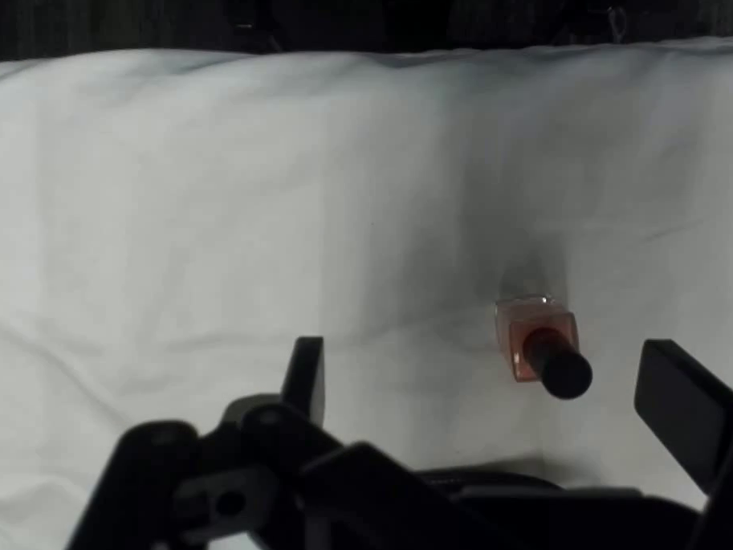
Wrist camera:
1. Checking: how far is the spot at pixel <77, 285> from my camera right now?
30.0 cm
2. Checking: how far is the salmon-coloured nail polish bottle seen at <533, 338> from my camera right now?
23.0 cm
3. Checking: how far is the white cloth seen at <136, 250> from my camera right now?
29.6 cm
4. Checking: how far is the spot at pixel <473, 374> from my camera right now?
28.6 cm
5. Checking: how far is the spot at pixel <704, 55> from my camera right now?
26.2 cm
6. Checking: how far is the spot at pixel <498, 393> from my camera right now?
28.5 cm
